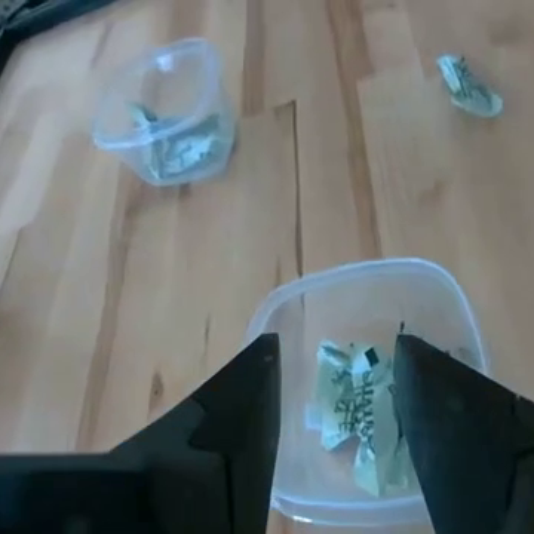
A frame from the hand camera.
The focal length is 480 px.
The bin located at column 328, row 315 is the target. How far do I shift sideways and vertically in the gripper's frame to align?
right: 6 mm, down: 48 mm
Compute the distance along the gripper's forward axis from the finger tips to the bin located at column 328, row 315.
124 mm
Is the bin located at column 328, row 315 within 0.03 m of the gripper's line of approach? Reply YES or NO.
NO
